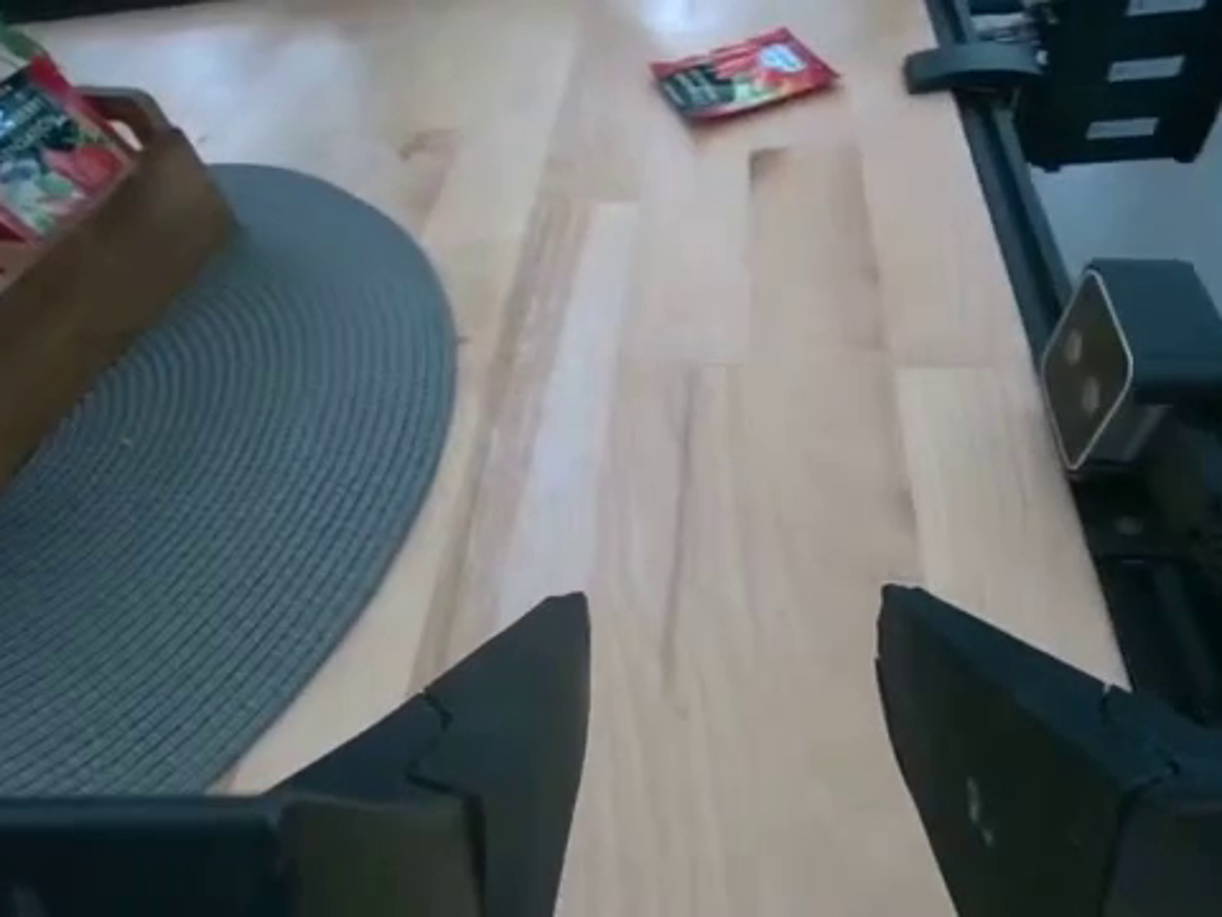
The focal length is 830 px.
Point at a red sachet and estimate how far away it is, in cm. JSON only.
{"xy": [742, 77], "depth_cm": 40.0}
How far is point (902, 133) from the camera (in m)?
0.365
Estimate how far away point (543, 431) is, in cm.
28.3
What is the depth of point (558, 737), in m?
0.085
